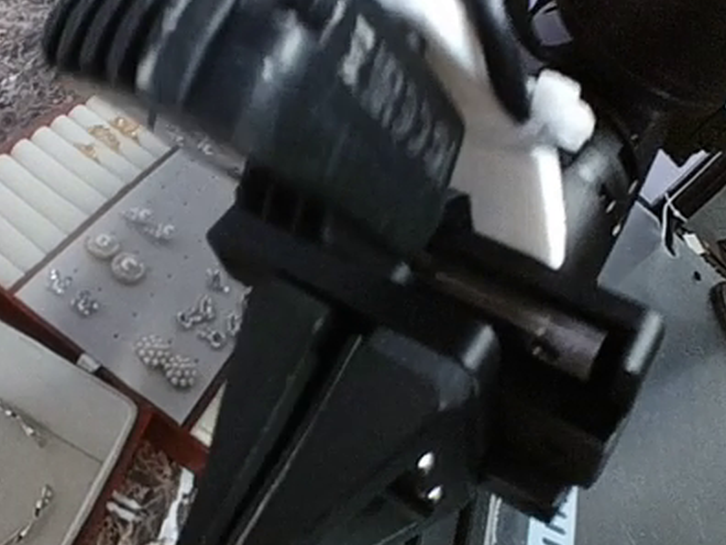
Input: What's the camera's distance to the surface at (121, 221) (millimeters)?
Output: 278
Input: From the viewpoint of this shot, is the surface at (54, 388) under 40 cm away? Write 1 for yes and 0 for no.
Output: 1
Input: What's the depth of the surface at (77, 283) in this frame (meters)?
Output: 0.246
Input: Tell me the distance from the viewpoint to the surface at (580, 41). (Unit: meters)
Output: 0.136
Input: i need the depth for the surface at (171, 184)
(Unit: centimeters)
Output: 30.8
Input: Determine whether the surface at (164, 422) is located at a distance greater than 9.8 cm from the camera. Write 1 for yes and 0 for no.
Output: 1
